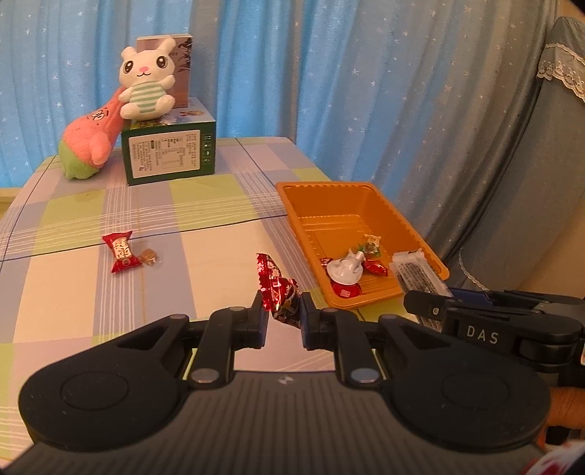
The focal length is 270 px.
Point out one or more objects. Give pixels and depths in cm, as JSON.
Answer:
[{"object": "red foil candy", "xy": [274, 287], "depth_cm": 13.3}, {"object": "orange tray", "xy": [372, 200], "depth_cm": 54.0}, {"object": "small brown candy", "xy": [148, 256], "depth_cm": 38.1}, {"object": "green box", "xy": [169, 155], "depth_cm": 53.2}, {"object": "pink plush", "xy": [91, 140], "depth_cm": 47.4}, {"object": "red wrapped candy", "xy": [122, 251], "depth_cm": 35.6}]

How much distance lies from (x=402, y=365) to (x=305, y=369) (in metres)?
0.27

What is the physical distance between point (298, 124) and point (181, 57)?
19.03 inches

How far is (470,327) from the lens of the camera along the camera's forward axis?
12.2 centimetres

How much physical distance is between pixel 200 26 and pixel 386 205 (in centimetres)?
67.7

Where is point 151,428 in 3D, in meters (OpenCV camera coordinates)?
(-0.027, 0.040, 0.039)

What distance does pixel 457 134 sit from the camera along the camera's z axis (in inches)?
35.76

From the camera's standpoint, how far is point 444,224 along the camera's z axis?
129.3 cm

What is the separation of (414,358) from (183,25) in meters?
0.94

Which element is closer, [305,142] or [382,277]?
[382,277]

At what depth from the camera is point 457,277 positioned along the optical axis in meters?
1.16

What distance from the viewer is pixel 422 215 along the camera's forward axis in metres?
1.16

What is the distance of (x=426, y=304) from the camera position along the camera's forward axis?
18.1cm

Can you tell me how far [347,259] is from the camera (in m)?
0.40

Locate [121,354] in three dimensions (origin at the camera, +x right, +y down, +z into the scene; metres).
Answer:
(-0.046, 0.035, 0.061)

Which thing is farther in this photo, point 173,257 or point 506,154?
point 506,154

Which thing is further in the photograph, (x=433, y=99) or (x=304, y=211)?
(x=433, y=99)

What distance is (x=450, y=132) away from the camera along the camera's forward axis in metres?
0.93
